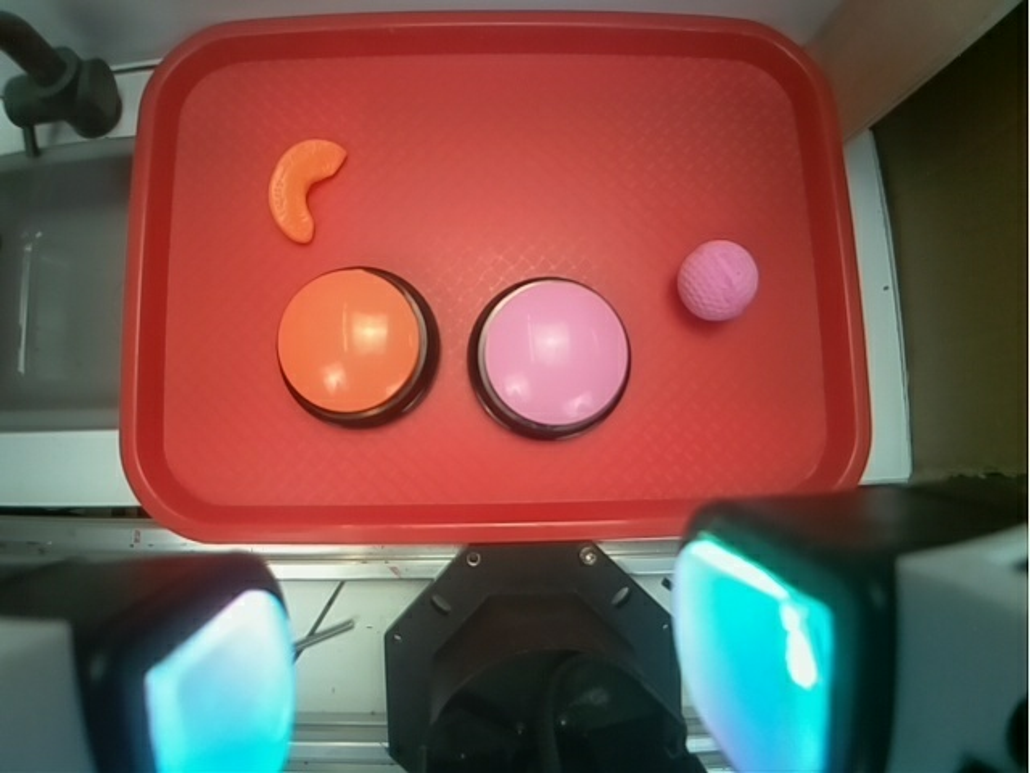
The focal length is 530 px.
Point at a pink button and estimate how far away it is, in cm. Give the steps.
Position in the image: (554, 355)
Opposite edges: (470, 359), (630, 359)
Apparent span = 630 − 470 = 160 px
True span ≈ 8.1 cm
Distance from the camera = focal length × true span / apparent span = 530 × 8.1 / 160 = 26.8 cm
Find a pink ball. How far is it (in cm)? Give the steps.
Position in the image: (720, 281)
Opposite edges: (689, 311), (747, 253)
Apparent span = √((747 − 689)² + (311 − 253)²) = 82 px
True span ≈ 4.0 cm
Distance from the camera = focal length × true span / apparent span = 530 × 4.0 / 82 = 25.9 cm
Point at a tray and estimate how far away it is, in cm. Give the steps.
Position in the image: (482, 95)
Opposite edges: (126, 279), (856, 279)
Apparent span = 856 − 126 = 730 px
True span ≈ 41.4 cm
Distance from the camera = focal length × true span / apparent span = 530 × 41.4 / 730 = 30.1 cm
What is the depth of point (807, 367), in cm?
29.9
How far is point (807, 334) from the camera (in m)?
0.30
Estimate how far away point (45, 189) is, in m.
0.31
